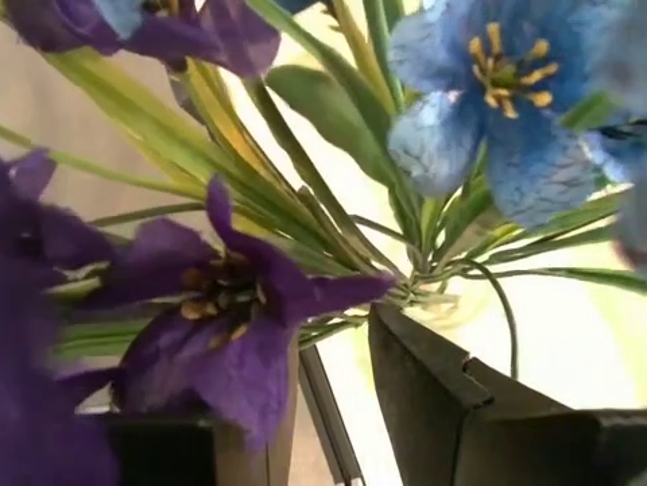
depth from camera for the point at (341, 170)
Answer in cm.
Around 34.2cm.
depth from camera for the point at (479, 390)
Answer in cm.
Around 6.4cm.
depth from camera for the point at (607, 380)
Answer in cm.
Around 28.8cm.
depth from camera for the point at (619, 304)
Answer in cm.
Around 29.3cm.
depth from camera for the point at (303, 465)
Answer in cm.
Around 31.1cm.
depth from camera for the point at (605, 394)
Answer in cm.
Around 28.7cm.
